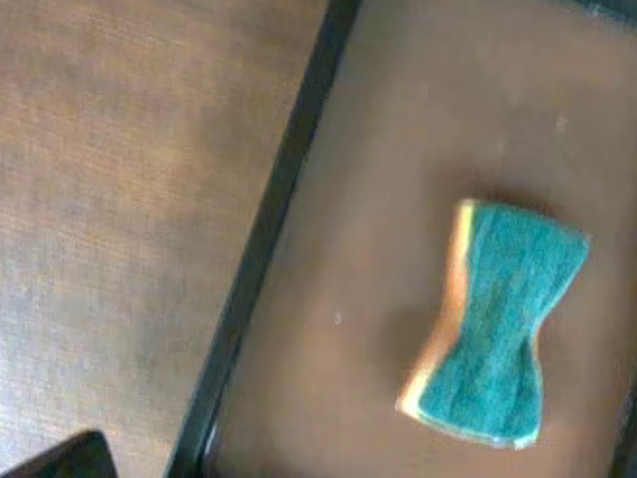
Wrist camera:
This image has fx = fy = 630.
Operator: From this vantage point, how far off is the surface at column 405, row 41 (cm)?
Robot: It's roughly 27.3 centimetres from the lens.
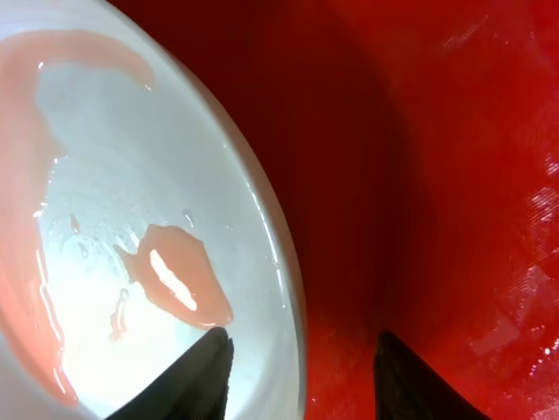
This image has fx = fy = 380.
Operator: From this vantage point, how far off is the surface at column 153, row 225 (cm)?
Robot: It's roughly 11.7 centimetres from the lens.
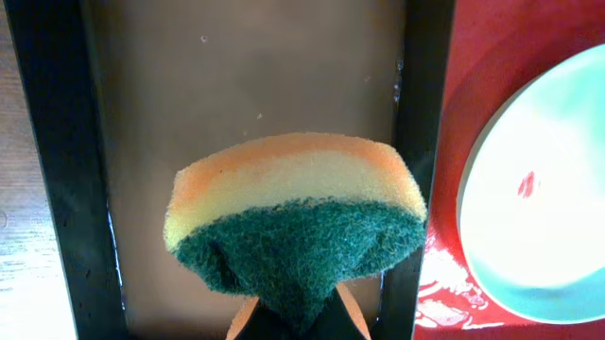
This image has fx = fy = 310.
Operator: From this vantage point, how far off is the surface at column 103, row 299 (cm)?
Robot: It's roughly 17.7 centimetres from the lens.
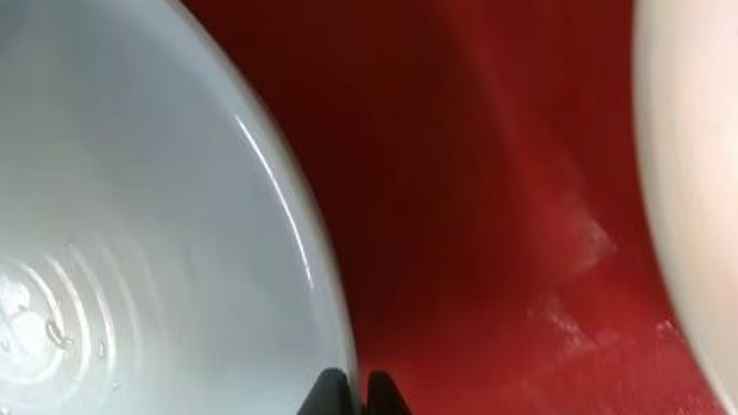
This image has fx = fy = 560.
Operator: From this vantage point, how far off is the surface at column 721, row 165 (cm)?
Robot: It's roughly 7.6 centimetres from the lens.
